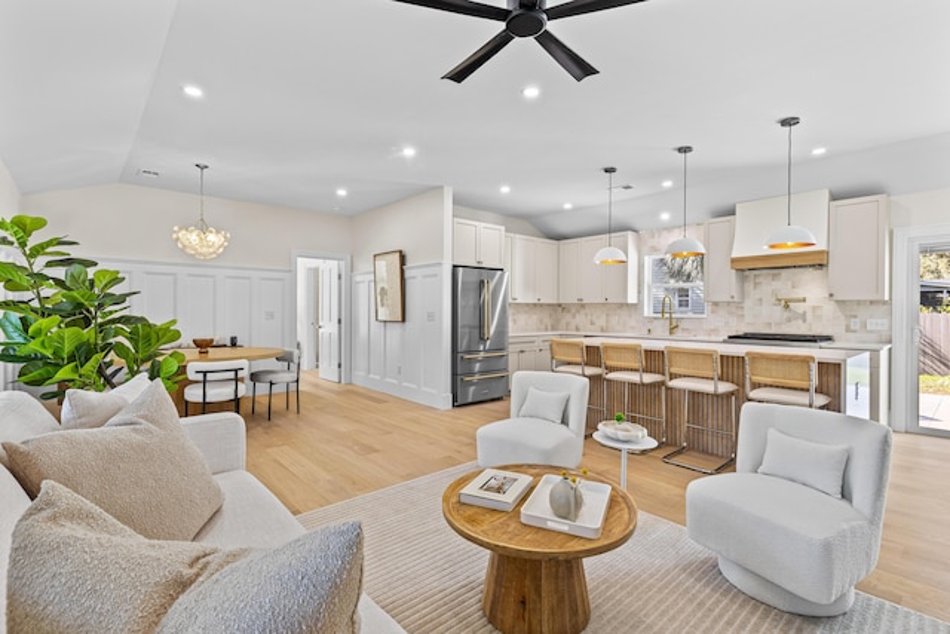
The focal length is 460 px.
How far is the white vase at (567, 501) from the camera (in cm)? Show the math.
Opposite edges: (565, 475), (565, 520)
Real size: about 17.1 cm
Size in pixels = 520 - 475 = 45 px
Depth = focal length * real size / size in pixels = 460 * 17.1 / 45 = 174.8 cm
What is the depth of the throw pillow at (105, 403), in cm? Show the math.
Opposite edges: (61, 406), (148, 386)
Real size: about 32.9 cm
Size in pixels = sqrt((148 - 61)^2 + (406 - 386)^2) = 89 px
Depth = focal length * real size / size in pixels = 460 * 32.9 / 89 = 170.0 cm
